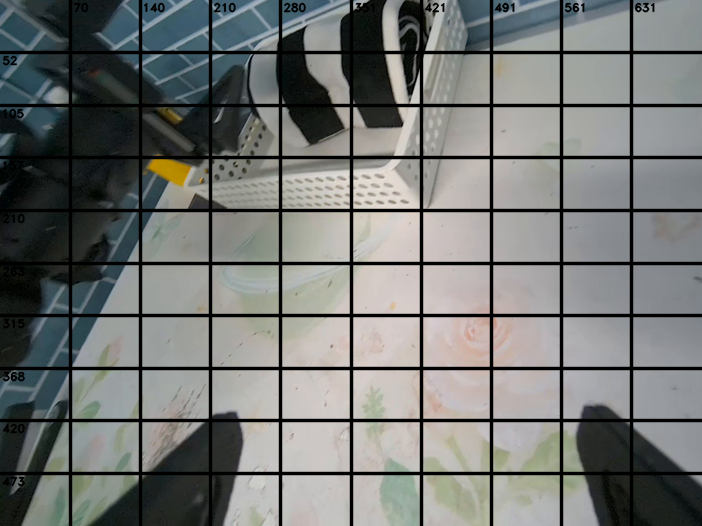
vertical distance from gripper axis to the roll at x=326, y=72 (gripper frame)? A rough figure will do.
Up: 0.04 meters
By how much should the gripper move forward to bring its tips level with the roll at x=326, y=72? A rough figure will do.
0.37 meters
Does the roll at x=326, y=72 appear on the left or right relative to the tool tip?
Left
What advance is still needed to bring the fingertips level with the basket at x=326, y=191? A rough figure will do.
0.29 meters
